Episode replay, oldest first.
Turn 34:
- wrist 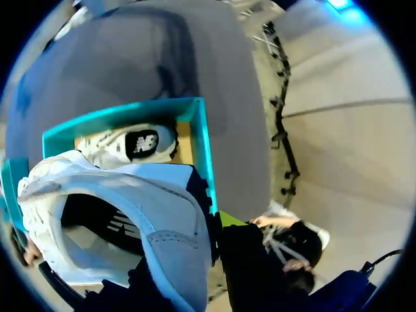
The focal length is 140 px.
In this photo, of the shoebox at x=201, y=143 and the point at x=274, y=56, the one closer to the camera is the shoebox at x=201, y=143.
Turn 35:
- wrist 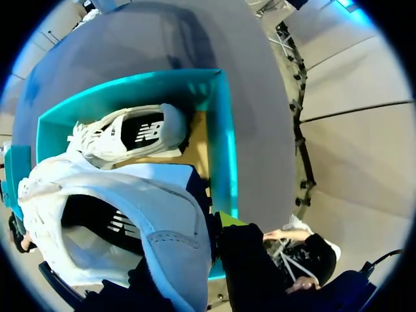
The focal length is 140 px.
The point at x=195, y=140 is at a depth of 27.9 cm.
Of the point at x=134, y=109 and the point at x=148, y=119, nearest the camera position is the point at x=134, y=109.
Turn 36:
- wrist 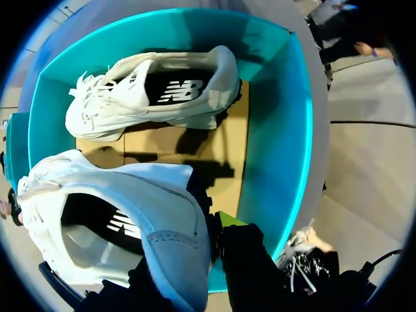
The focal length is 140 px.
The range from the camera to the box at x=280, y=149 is 12.5 cm.
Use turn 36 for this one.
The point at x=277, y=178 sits 12.7 cm from the camera.
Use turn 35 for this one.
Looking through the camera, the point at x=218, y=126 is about 18.2 cm away.
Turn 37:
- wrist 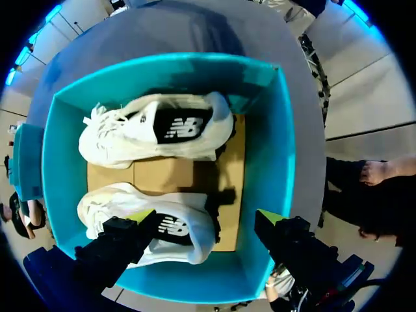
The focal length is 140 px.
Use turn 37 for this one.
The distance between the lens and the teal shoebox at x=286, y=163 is 11.5 cm.
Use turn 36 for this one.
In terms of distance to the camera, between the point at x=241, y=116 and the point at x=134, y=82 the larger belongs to the point at x=241, y=116.
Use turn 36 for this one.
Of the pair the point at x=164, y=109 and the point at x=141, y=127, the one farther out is the point at x=141, y=127.
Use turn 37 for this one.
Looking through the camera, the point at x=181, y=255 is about 15.3 cm away.
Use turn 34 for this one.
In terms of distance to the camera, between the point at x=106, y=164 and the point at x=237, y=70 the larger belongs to the point at x=237, y=70.
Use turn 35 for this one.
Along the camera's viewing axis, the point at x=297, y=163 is 117.8 cm out.
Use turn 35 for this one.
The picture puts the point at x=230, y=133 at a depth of 14.9 cm.
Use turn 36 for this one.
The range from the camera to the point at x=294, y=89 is 9.4 cm.
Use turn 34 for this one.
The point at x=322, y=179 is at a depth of 93.9 cm.
